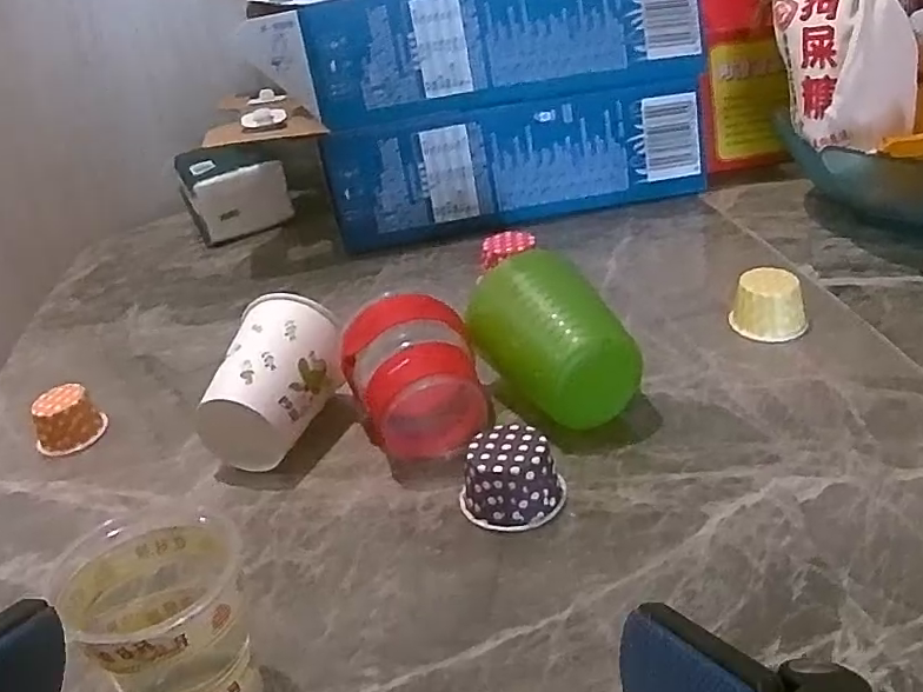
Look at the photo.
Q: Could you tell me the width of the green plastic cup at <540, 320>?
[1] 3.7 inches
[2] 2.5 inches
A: [2]
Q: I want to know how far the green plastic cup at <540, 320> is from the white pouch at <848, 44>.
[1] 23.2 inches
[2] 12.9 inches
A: [2]
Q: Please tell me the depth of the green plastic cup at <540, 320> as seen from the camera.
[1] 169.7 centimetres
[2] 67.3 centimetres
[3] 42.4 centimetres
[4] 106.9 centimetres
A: [3]
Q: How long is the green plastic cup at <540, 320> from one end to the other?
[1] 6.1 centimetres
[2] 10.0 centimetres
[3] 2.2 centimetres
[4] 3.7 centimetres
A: [2]
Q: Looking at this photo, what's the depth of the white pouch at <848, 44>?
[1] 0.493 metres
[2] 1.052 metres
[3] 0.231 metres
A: [1]
